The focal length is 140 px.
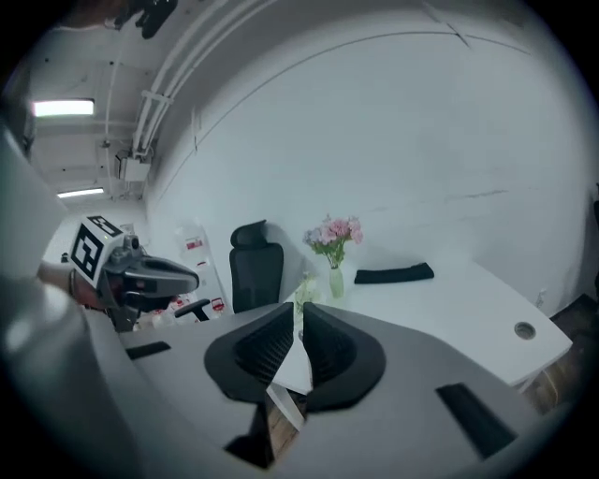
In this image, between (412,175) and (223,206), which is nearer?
(412,175)

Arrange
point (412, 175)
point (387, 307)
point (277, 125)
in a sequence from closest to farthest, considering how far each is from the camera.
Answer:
point (387, 307) → point (412, 175) → point (277, 125)

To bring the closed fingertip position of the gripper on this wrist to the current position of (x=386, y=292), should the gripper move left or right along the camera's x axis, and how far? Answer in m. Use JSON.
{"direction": "right", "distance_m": 0.336}

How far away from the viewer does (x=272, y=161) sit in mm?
775

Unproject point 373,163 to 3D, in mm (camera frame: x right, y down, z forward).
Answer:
(330, -328, 554)

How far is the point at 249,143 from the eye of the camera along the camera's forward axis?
82.3 cm

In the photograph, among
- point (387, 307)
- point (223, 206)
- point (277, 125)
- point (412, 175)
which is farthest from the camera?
point (223, 206)

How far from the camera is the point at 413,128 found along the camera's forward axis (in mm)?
434

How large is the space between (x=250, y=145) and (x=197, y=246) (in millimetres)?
1066

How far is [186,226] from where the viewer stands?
1.148 m

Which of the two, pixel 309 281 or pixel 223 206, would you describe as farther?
pixel 223 206

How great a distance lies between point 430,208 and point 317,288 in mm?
585

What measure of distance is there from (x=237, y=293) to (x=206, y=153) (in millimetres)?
1240

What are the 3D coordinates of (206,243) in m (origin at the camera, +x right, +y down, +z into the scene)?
(-0.965, 0.078, 1.294)

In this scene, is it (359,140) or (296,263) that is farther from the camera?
(296,263)

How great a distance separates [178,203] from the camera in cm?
151.6

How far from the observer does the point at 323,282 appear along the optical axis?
70.3cm

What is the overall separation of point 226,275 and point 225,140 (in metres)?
1.184

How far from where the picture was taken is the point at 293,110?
650 millimetres

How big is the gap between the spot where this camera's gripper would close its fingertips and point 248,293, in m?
0.874

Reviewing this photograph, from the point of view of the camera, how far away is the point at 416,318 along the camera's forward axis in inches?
11.82

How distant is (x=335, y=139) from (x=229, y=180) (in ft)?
2.610

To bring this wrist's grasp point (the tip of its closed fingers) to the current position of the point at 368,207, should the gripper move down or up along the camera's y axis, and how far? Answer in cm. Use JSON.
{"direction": "up", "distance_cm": 18.6}

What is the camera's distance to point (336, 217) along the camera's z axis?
684mm

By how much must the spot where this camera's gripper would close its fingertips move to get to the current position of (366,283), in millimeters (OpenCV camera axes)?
(300, 156, 472)

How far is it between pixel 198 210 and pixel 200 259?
497 mm

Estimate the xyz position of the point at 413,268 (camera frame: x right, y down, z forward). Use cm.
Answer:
(51.4, 14.6, 53.7)
